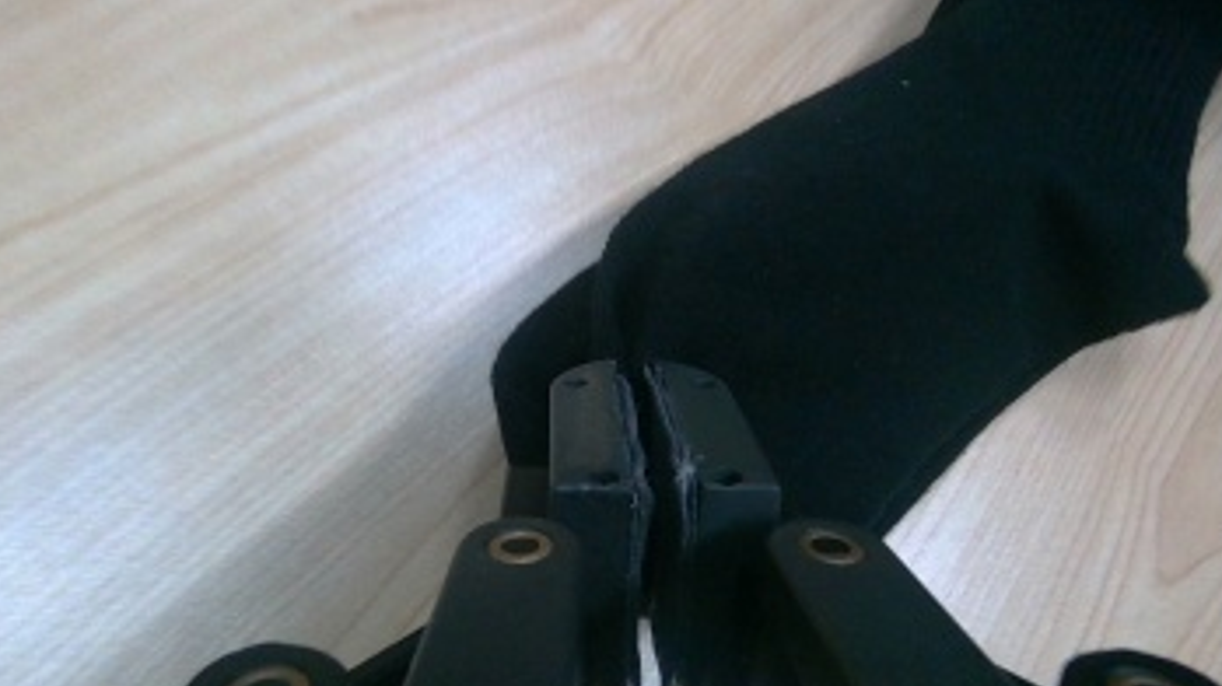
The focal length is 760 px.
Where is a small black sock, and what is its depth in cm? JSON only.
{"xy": [929, 232], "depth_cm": 18.3}
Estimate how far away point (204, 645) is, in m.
0.127
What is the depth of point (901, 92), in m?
0.196
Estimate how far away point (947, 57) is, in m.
0.203
